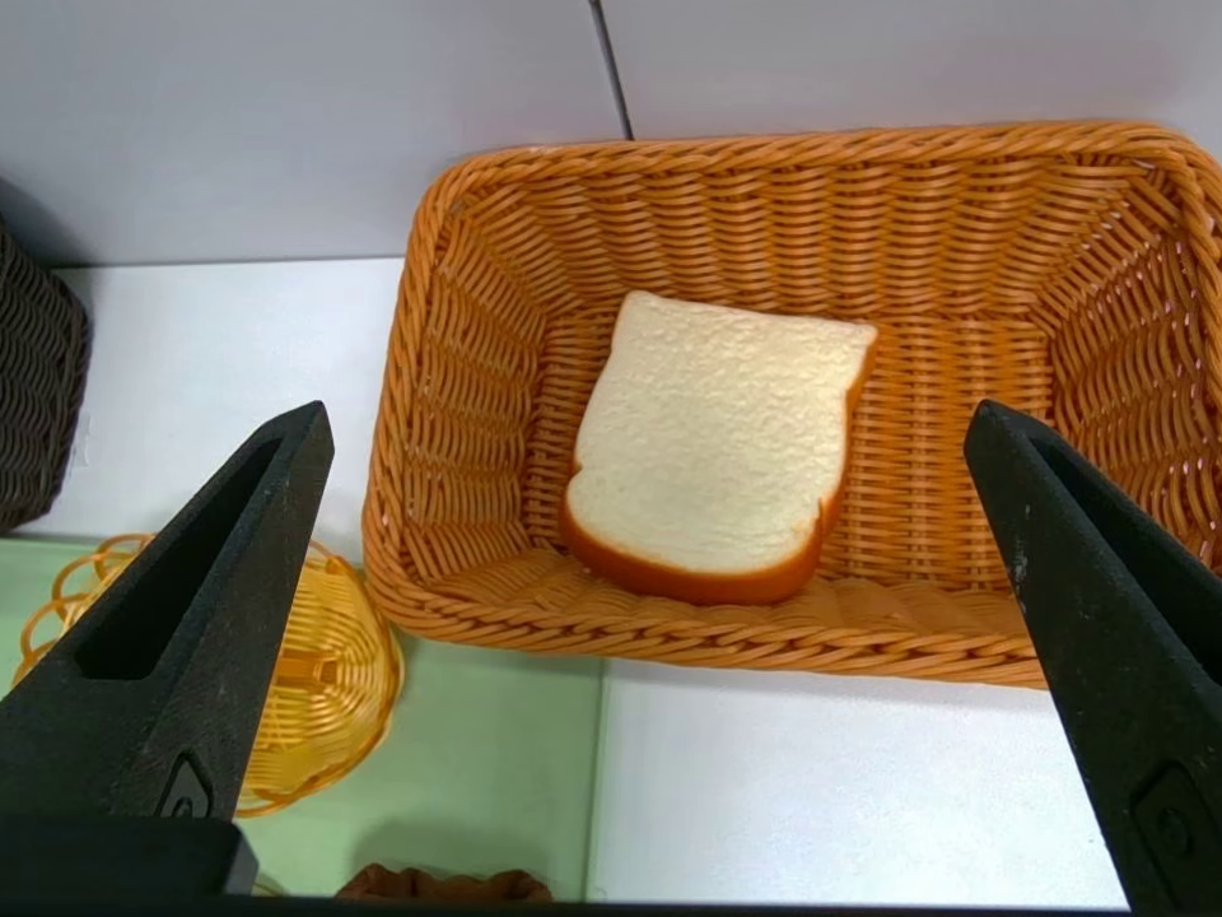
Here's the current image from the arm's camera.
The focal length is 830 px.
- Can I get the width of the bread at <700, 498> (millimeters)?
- Close to 100 millimeters.
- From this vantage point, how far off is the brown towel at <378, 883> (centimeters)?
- It's 32.5 centimeters away.
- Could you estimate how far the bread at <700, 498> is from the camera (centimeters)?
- Close to 30.2 centimeters.
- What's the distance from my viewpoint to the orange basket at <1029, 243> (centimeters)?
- Around 32.5 centimeters.
